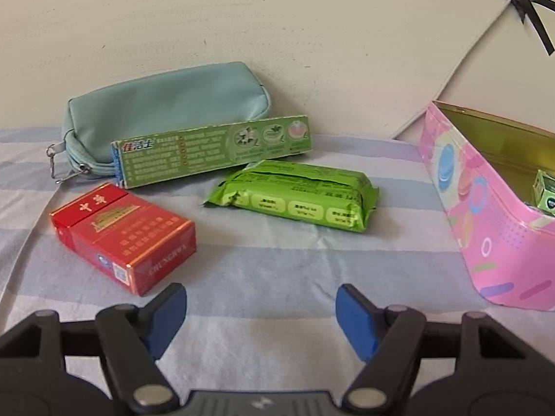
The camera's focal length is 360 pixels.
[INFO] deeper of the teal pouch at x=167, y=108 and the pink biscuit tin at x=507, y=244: teal pouch
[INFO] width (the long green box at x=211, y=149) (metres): 0.039
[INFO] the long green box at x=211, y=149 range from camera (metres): 0.313
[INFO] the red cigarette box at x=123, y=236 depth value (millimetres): 205
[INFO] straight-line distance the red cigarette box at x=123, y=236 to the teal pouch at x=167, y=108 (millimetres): 189
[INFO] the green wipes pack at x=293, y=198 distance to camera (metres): 0.257
